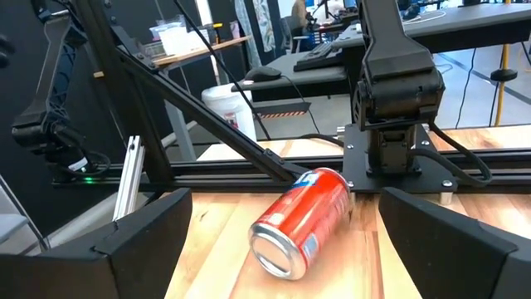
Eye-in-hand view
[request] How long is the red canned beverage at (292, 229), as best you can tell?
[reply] ~12.0 cm
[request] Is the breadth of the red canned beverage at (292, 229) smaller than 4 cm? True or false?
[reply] false
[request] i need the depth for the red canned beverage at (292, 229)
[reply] ~23.2 cm
